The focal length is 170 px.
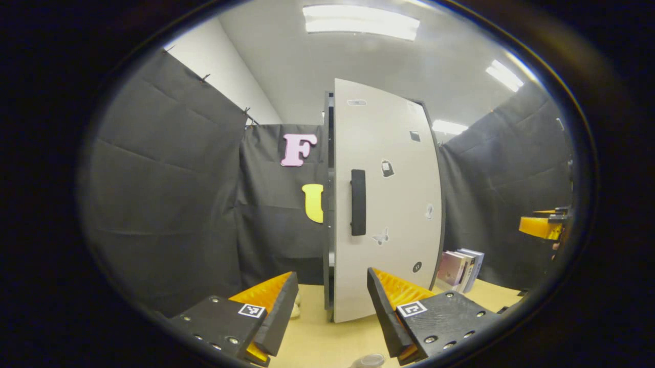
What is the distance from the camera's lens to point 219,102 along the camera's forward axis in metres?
0.967

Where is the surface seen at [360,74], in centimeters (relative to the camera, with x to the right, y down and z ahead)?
(54.0, -200.9, 199.4)

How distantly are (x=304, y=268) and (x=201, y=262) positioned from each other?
2.377 ft

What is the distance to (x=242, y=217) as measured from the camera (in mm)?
1113

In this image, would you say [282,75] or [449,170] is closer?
[449,170]

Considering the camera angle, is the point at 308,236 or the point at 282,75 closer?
the point at 308,236

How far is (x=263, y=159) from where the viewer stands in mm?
1319

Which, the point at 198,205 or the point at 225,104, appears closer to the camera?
the point at 198,205

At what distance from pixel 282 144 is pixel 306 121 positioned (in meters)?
2.511

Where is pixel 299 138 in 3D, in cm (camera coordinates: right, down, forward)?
(-25.2, -50.5, 146.5)

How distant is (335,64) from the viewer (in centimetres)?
186.0

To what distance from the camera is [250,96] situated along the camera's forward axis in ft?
6.641

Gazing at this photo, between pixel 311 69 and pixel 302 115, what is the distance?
1443 mm

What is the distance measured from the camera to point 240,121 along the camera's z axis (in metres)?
1.307

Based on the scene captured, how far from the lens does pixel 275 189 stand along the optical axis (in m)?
1.226

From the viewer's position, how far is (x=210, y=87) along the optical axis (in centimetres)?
79.5

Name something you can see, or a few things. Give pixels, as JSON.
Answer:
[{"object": "bottle", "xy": [369, 361]}, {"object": "tan tabletop", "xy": [317, 340]}, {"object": "cabinet door", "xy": [384, 199]}]

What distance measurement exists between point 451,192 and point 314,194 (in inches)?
44.48
